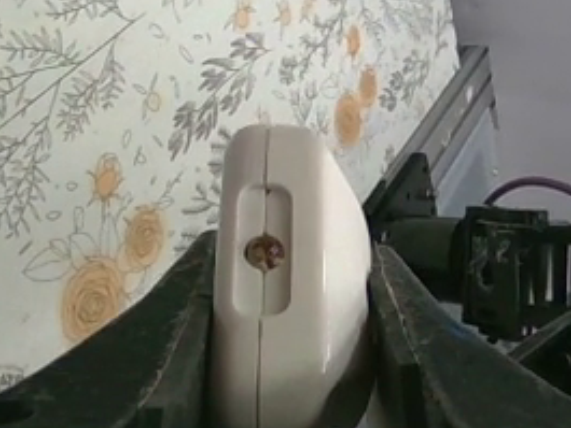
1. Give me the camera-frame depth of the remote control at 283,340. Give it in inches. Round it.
4
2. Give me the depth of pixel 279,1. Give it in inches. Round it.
19
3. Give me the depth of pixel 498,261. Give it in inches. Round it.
21
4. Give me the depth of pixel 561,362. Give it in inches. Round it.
9
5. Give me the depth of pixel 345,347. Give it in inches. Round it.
4
